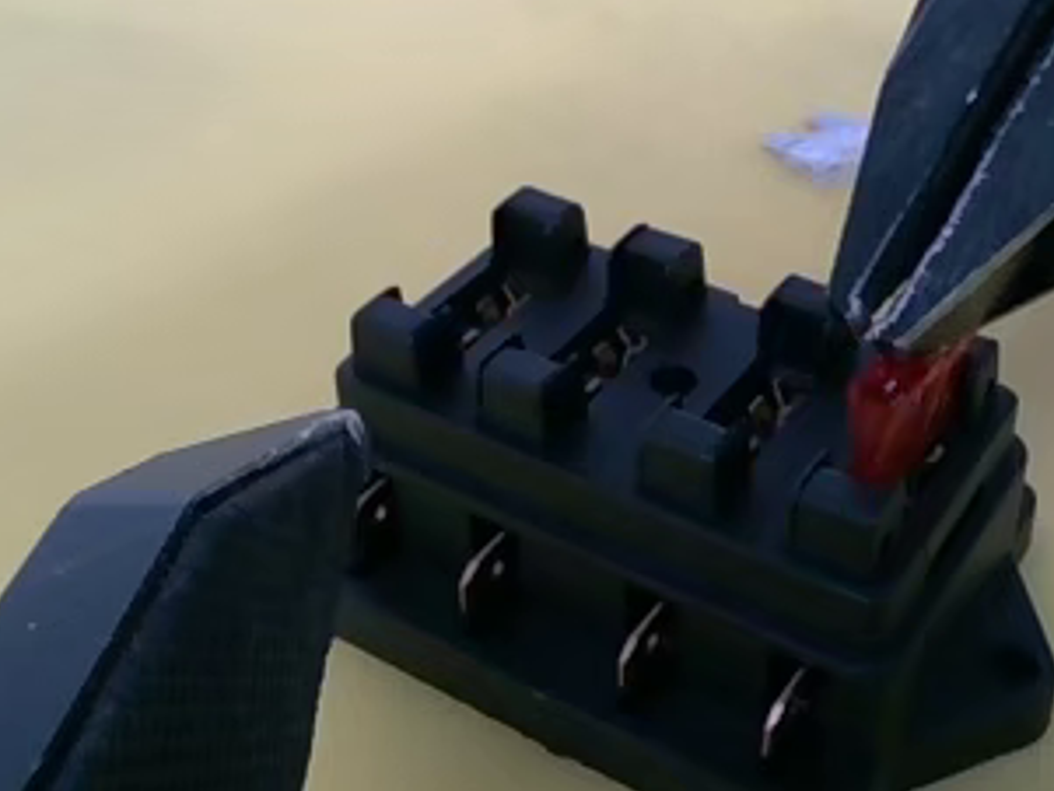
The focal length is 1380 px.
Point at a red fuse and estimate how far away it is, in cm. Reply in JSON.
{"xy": [901, 414], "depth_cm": 12.1}
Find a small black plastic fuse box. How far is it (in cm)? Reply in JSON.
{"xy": [684, 547], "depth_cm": 12.8}
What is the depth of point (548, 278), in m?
0.156
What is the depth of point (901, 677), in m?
0.124
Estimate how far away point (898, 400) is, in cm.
12.0
